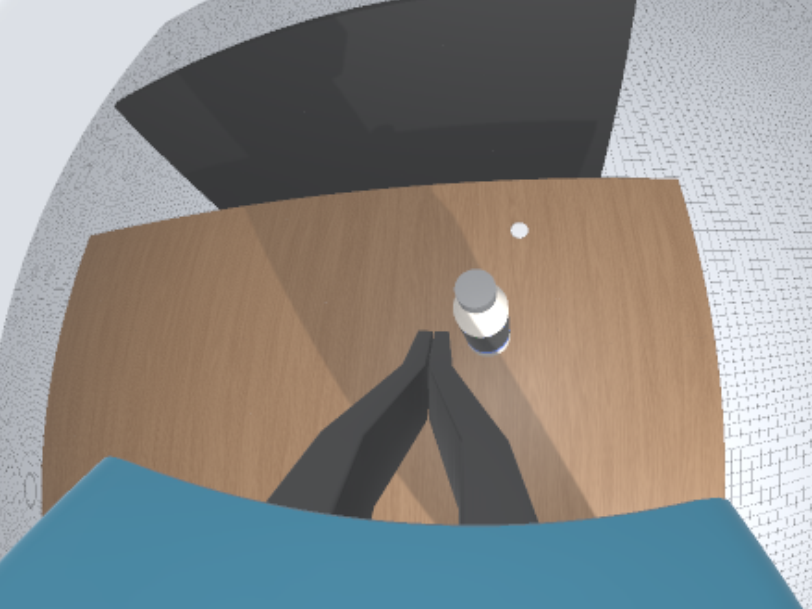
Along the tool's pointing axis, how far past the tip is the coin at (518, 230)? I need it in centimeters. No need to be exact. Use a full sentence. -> Ignoring sideways offset, the coin at (518, 230) is ahead of the fingertips along the tool axis by 30 centimeters.
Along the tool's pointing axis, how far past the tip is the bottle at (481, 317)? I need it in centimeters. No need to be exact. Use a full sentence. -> Ignoring sideways offset, the bottle at (481, 317) is ahead of the fingertips along the tool axis by 14 centimeters.
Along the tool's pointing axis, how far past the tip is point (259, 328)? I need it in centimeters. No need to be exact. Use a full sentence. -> Ignoring sideways offset, point (259, 328) is ahead of the fingertips along the tool axis by 27 centimeters.
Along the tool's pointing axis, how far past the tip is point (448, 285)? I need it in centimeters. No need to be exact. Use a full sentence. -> Ignoring sideways offset, point (448, 285) is ahead of the fingertips along the tool axis by 28 centimeters.
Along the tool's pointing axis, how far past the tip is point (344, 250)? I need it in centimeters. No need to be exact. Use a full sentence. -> Ignoring sideways offset, point (344, 250) is ahead of the fingertips along the tool axis by 32 centimeters.
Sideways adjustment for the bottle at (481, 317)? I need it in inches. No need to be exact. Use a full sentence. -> In the left-right direction, the bottle at (481, 317) is displaced from the claw by 1 inch right.
